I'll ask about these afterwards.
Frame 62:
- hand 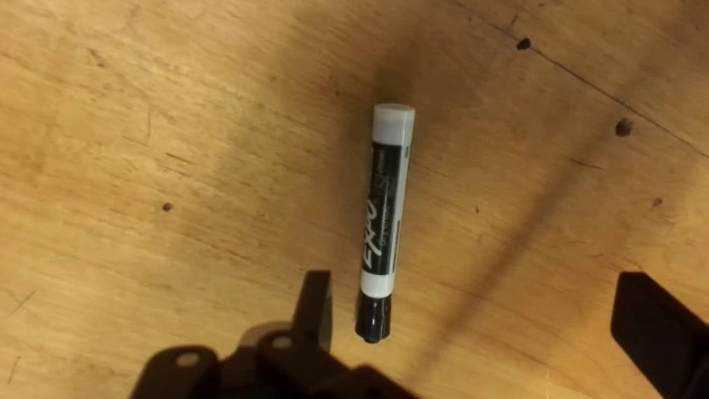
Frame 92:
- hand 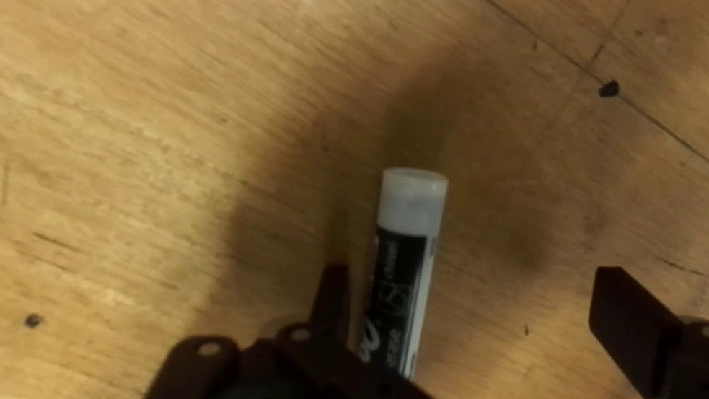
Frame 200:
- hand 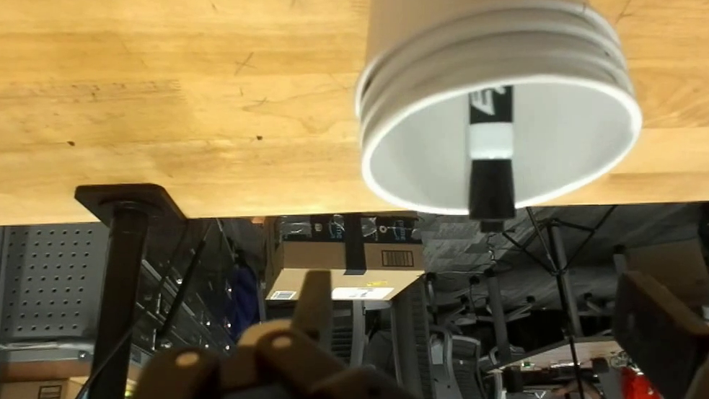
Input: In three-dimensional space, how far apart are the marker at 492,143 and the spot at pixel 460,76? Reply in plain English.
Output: In the real scene, the marker at 492,143 and the spot at pixel 460,76 are separated by 2.1 inches, point to point.
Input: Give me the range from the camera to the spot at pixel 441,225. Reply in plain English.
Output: In this image, the depth of the spot at pixel 441,225 is roughly 120.1 inches.
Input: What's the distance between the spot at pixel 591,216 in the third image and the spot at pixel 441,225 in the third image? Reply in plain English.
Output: The direct distance between the spot at pixel 591,216 in the third image and the spot at pixel 441,225 in the third image works out to 35.6 inches.
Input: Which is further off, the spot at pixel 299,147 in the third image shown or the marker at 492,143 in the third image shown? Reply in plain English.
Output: As for the spot at pixel 299,147 in the third image shown and the marker at 492,143 in the third image shown, the farther away is the spot at pixel 299,147 in the third image shown.
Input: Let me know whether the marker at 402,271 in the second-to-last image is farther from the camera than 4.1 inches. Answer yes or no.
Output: Yes.
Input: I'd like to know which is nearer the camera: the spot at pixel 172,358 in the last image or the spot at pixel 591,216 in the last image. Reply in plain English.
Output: In the depth comparison of the spot at pixel 172,358 in the last image and the spot at pixel 591,216 in the last image, the closer one is the spot at pixel 172,358 in the last image.
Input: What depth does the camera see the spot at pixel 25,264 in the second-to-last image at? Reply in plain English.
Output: The spot at pixel 25,264 in the second-to-last image lies at roughly 5.5 inches from the camera.
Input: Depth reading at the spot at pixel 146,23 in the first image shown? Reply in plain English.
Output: The spot at pixel 146,23 in the first image shown sits 8.5 inches from the camera.
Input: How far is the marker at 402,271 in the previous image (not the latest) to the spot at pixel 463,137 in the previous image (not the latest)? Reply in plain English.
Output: The spot at pixel 463,137 in the previous image (not the latest) lies at a distance from the marker at 402,271 in the previous image (not the latest) of about 1.7 inches.
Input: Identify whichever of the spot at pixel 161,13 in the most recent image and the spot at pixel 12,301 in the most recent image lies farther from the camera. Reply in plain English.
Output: In terms of distance to the camera, between the spot at pixel 161,13 in the most recent image and the spot at pixel 12,301 in the most recent image the larger belongs to the spot at pixel 12,301 in the most recent image.
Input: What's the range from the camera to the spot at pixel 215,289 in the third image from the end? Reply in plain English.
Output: The camera's distance to the spot at pixel 215,289 in the third image from the end comes out to 10.1 inches.
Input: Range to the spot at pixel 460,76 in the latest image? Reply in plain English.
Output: Along the camera's viewing axis, the spot at pixel 460,76 in the latest image is 5.4 inches out.
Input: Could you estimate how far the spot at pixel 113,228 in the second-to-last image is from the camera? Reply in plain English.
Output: The z-distance from the camera to the spot at pixel 113,228 in the second-to-last image is 5.6 inches.
